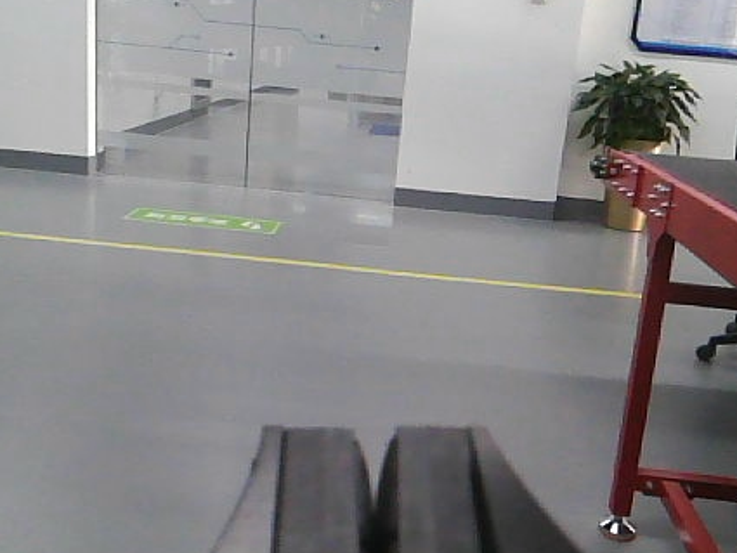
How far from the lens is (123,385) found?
2301 millimetres

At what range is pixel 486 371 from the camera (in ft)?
8.552

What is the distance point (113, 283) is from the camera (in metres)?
3.130

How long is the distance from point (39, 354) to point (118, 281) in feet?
2.392

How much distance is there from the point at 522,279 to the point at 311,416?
65.21 inches

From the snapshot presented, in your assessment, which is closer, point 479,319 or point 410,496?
point 410,496

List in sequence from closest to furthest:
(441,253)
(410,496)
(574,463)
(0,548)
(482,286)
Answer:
(410,496) → (0,548) → (574,463) → (482,286) → (441,253)

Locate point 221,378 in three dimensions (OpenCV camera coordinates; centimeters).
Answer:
(-41.0, 28.7, 240.2)

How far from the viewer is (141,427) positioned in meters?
2.085

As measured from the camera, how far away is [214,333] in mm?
2736

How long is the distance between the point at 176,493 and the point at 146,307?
119.9 centimetres

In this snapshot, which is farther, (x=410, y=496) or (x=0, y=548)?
(x=0, y=548)

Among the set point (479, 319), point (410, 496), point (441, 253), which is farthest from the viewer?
point (441, 253)

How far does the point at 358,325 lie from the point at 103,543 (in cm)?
140.5

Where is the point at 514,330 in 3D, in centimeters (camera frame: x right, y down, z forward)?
(51.4, 19.1, 301.3)

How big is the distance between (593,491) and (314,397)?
2.515 feet

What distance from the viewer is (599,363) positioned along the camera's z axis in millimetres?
2765

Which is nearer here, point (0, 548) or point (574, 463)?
point (0, 548)

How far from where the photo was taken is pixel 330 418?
7.300 ft

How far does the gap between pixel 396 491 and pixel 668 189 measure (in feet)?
5.579

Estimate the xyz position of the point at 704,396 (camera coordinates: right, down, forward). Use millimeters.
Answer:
(1003, 357, 2569)

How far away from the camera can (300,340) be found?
8.963ft

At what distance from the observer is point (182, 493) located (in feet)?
5.978
